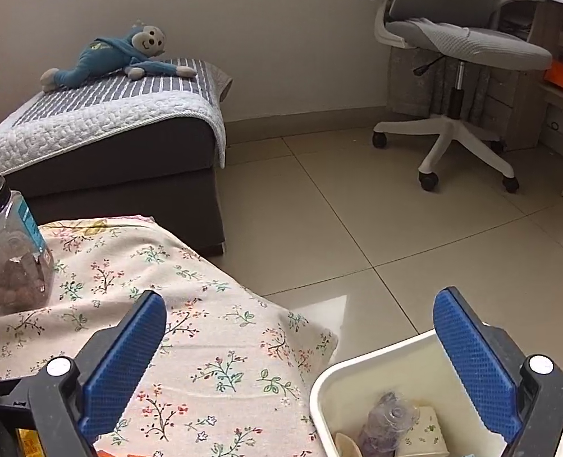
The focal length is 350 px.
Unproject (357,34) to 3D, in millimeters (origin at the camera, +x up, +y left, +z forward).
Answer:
(741, -286, 1157)

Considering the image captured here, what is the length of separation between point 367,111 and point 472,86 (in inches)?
18.90

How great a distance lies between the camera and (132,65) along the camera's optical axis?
0.754 meters

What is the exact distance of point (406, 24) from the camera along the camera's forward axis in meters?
0.873

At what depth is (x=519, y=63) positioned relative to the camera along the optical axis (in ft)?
2.404

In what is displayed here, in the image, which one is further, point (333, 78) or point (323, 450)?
point (333, 78)

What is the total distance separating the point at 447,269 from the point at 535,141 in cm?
105.4

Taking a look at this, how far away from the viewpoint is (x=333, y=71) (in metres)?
1.235

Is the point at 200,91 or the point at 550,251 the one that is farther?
the point at 550,251

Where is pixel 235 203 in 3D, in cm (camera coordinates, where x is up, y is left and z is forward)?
(7.0, 13.3, 99.5)

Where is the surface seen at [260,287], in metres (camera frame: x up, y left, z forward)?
(-0.129, 0.047, 0.749)

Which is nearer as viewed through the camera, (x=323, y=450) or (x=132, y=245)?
(x=323, y=450)

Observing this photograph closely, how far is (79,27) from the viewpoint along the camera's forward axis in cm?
86.9

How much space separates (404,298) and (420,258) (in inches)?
5.42

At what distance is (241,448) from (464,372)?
0.241m

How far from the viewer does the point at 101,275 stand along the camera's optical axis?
410 mm

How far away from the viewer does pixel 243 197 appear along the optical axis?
1017mm

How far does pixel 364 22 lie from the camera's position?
113.4 cm

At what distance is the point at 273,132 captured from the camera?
1316 millimetres

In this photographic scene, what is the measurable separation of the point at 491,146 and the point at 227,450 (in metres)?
1.431

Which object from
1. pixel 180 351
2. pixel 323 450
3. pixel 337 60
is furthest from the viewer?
pixel 337 60

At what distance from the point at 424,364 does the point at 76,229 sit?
51.4cm

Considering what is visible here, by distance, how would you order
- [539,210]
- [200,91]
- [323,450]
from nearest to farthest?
[323,450] < [200,91] < [539,210]
